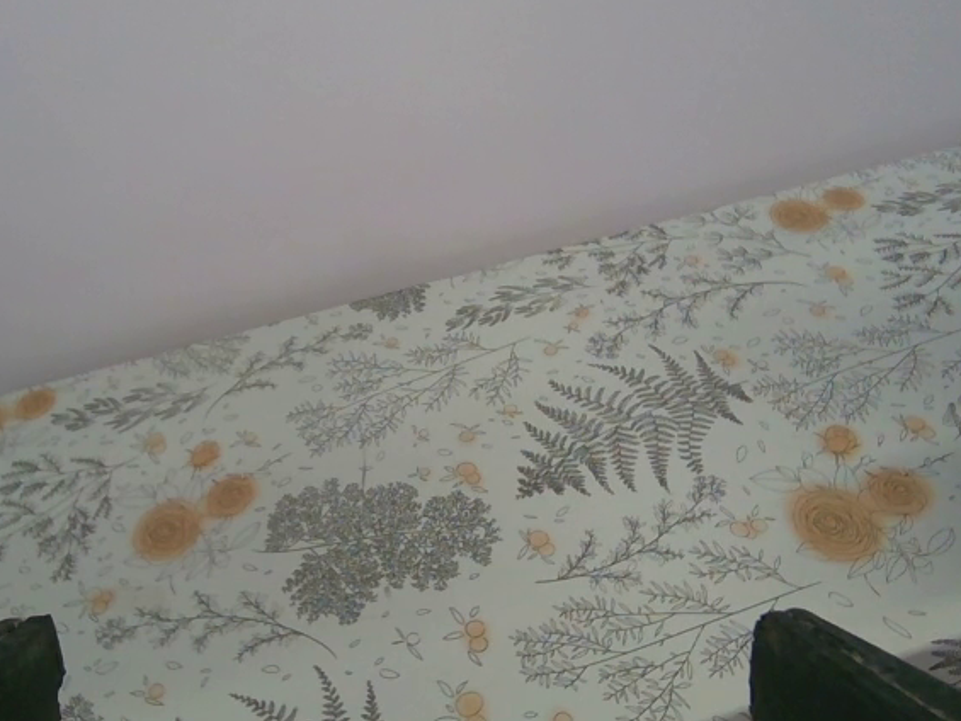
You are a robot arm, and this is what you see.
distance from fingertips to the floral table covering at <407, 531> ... 31.7 cm
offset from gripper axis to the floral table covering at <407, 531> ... right by 0.6 cm, down by 17.2 cm
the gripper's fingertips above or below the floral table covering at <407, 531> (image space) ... below
